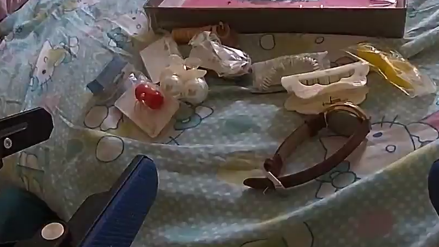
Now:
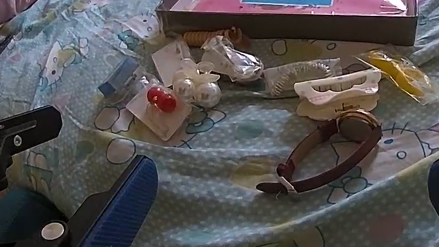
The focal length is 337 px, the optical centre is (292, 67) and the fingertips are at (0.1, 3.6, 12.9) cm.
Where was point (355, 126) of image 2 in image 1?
[343, 119]
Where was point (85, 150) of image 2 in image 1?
[75, 149]
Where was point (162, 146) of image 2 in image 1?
[150, 143]
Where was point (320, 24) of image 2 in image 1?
[308, 18]
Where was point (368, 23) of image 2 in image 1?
[357, 16]
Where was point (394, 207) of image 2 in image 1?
[383, 202]
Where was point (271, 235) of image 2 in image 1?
[259, 232]
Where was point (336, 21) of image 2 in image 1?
[324, 15]
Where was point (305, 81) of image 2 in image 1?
[292, 75]
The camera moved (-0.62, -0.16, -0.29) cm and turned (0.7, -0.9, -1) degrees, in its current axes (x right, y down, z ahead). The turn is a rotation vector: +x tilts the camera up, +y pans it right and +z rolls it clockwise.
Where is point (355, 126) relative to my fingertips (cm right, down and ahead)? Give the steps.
Match in image 1: (343, 119)
Lens distortion: small
Corrected for the turn = (343, 119) rotated by (-0.7, 0.9, 1) degrees = (348, 124)
Disparity in x = 348 - 355 = -7 px, too small to triangulate
Estimated depth ≈ 25.2 cm
Right of the camera = (x - centre x) · depth / focal length = (355 - 292) · 25.2 / 337 = 4.7 cm
Down from the camera = (y - centre y) · depth / focal length = (126 - 67) · 25.2 / 337 = 4.4 cm
From the fingertips = (right, down, depth) - fingertips = (4.7, 4.4, 25.2) - (0.1, 3.6, 12.9) = (4.6, 0.8, 12.3) cm
Between the fingers? no
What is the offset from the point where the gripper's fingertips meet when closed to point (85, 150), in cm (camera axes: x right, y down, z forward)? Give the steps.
Match in image 1: (75, 149)
Lens distortion: too large to triangulate
Estimated depth ≈ 27.3 cm
Right of the camera ≈ -20.0 cm
Down from the camera ≈ 8.1 cm
From the fingertips = (right, down, depth) - fingertips = (-20.0, 8.1, 27.3) - (0.1, 3.6, 12.9) = (-20.1, 4.5, 14.4) cm
Between the fingers? no
